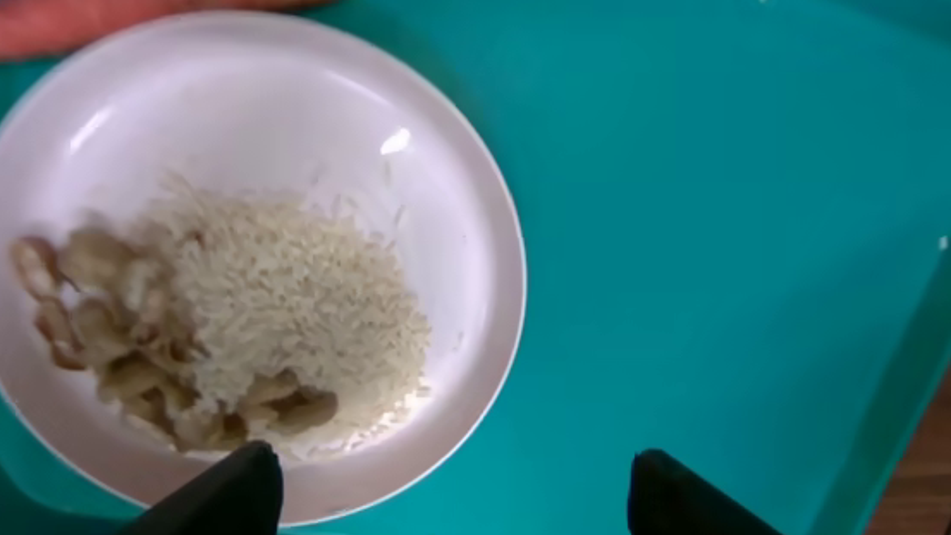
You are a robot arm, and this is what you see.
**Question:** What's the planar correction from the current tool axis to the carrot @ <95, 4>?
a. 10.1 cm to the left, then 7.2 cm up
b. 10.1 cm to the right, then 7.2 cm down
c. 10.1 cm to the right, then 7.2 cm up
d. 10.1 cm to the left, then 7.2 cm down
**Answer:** a

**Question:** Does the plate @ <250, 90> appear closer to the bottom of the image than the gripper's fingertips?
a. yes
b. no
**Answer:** b

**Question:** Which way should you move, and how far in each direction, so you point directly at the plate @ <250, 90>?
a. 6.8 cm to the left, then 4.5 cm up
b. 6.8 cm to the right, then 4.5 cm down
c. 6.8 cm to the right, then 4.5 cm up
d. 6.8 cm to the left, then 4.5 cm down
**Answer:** a

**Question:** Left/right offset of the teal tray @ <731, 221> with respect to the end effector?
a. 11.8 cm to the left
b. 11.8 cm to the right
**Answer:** b

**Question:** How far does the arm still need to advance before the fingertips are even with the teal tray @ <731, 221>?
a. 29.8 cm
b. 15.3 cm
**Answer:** b

